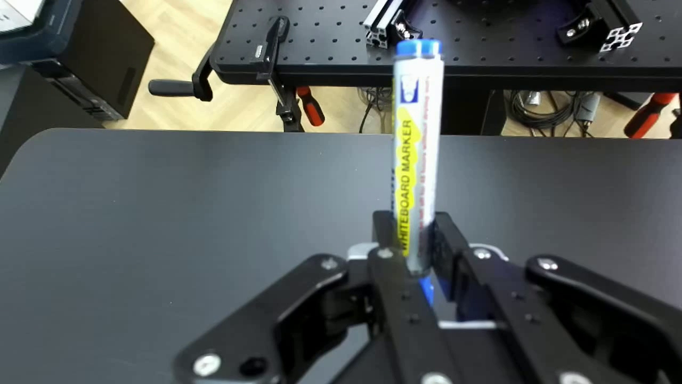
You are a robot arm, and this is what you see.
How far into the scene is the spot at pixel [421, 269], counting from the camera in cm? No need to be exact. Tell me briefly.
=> The depth of the spot at pixel [421, 269] is 16 centimeters.
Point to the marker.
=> [423, 155]
